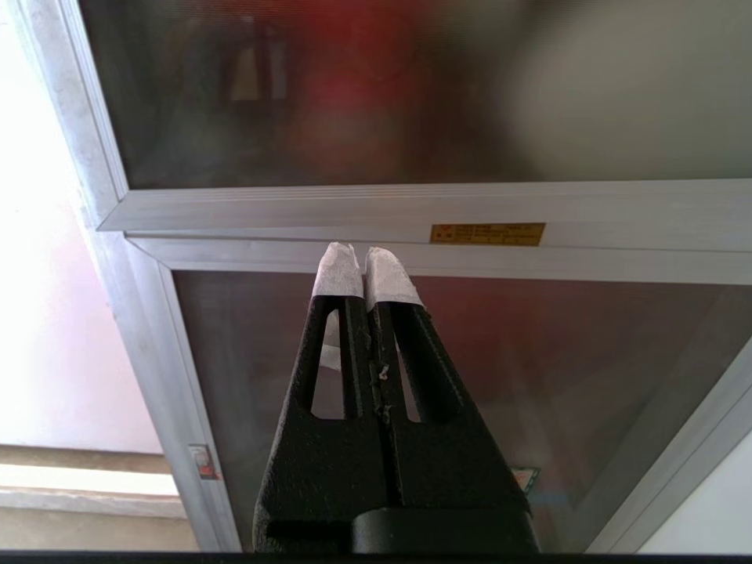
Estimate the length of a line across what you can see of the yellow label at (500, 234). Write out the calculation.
Actual size ~ 8.4 cm
Edge pixels: (431, 235), (542, 234)
Apparent size = sqrt((542 - 431)**2 + (235 - 234)**2) = 111 px
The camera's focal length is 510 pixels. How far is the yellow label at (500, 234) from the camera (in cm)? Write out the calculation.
Depth = focal length * actual size / apparent size = 510 * 8.4 / 111 = 38.6 cm
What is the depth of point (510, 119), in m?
0.34
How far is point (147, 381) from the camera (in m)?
0.55
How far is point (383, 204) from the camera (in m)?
0.39
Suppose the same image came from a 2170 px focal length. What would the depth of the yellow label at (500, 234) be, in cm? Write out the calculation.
Depth = focal length * actual size / apparent size = 2170 * 8.4 / 111 = 164.2 cm
